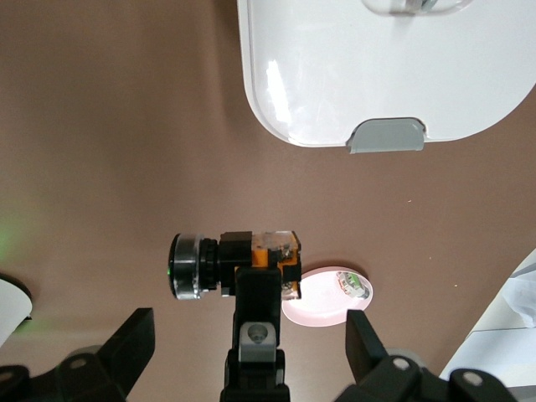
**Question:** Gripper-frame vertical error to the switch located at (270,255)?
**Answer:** up by 0.023 meters

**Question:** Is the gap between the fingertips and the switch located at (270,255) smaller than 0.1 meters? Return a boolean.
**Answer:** true

